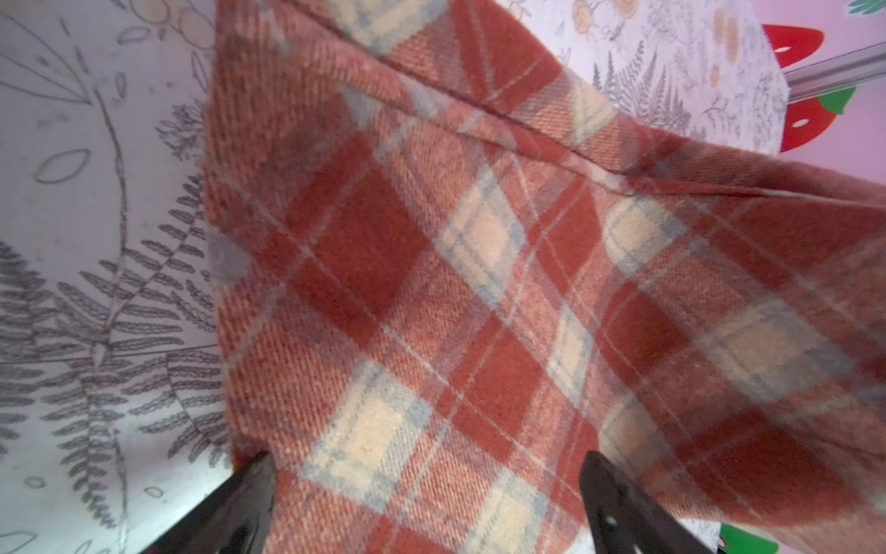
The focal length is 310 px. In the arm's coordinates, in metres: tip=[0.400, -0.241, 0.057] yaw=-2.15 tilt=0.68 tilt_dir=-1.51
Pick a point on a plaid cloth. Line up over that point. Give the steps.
Plaid cloth: pixel (518, 281)
Going straight down, the gripper lands at: (379, 422)
Gap right in the picture ≈ 0.075 m
Gap up in the picture ≈ 0.049 m
Picture right, in the arm's axes = (cos(yaw), sin(yaw)) = (cos(-2.15), sin(-2.15)) = (-0.547, -0.837)
Picture up, in the arm's axes = (-sin(yaw), cos(yaw)) = (0.837, -0.547)
Move = gap right × picture right + gap up × picture up = 0.075 × (-0.547, -0.837) + 0.049 × (0.837, -0.547) = (0.000, -0.090) m
Target = tip + move = (0.400, -0.241) + (0.000, -0.090) = (0.400, -0.331) m
Distance to move = √(0.000² + (-0.090)²) = 0.090 m
Lined up already (within 0.02 m)? 0.090 ≥ 0.02, so no
